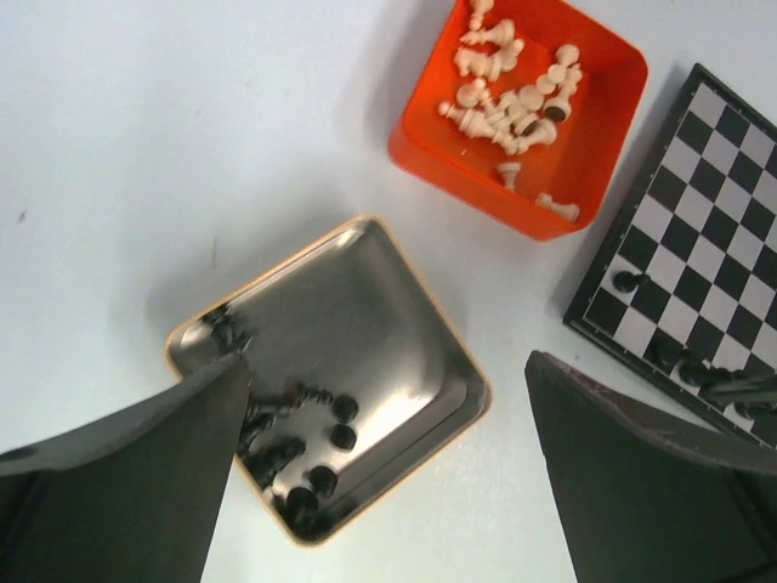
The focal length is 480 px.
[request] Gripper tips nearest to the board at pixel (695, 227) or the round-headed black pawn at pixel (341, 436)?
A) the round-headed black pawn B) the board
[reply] A
